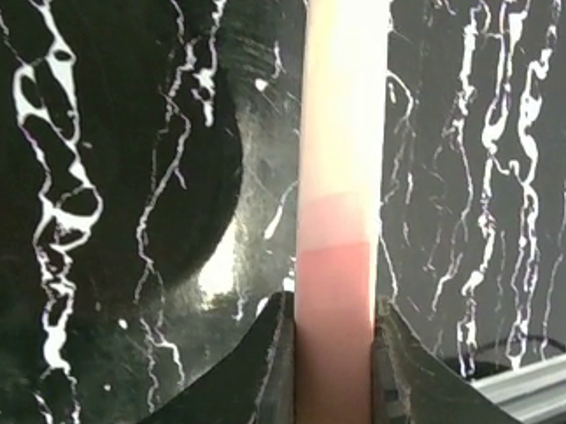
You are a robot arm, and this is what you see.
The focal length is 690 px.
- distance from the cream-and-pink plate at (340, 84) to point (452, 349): 381 millimetres
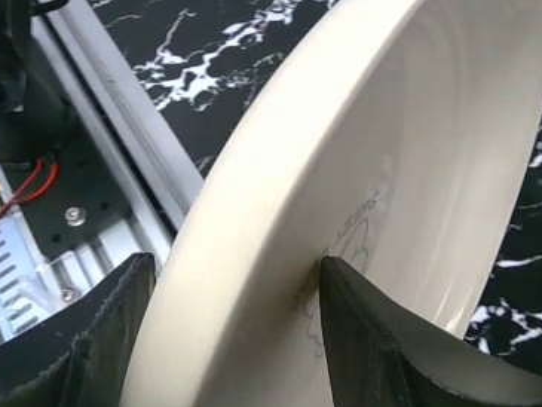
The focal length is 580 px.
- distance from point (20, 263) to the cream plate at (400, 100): 333 millimetres
